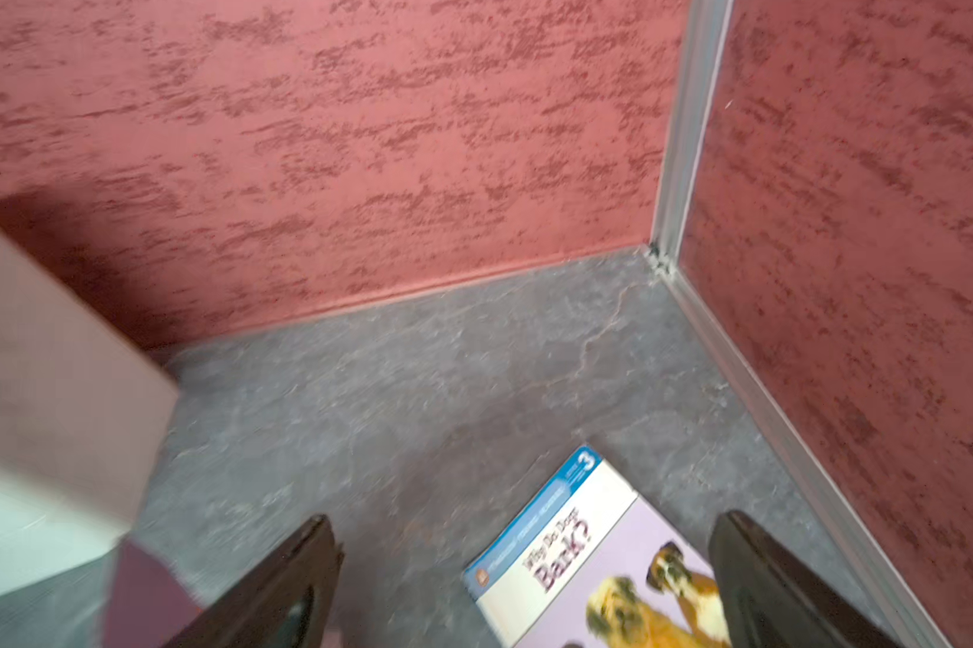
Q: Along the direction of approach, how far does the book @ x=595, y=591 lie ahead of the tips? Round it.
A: Looks like 5 inches.
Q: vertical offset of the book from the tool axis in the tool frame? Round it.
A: Target offset 9 inches down.
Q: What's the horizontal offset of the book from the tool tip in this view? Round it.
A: My estimate is 2 inches to the right.
